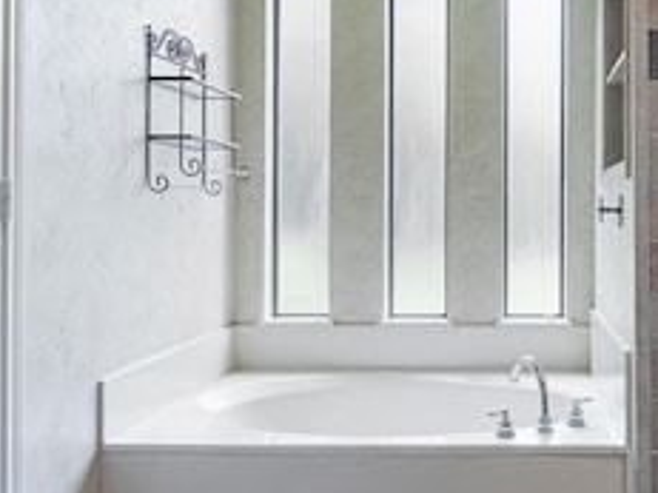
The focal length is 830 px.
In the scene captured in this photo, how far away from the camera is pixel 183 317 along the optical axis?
320cm

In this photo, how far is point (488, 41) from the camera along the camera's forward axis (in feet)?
11.5

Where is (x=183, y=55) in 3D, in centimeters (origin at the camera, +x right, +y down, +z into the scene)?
(-48, -67, 303)

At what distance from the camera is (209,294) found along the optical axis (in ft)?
11.4

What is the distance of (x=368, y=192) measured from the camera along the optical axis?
362cm

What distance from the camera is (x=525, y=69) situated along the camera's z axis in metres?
3.50

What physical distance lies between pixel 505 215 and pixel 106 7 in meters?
1.79

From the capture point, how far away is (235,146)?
11.2 ft

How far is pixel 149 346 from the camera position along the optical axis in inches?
115

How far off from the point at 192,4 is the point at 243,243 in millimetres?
1044

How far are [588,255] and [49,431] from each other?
2.13 meters

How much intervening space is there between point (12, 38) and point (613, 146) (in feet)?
6.30

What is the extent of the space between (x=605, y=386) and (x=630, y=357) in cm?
64

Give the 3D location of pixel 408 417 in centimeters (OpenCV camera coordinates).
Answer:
(34, 68, 333)

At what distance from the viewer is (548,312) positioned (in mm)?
3517

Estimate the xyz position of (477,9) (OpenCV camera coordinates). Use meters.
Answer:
(0.65, -1.02, 3.49)

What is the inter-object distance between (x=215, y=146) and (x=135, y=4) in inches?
29.5

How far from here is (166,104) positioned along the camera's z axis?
3037mm
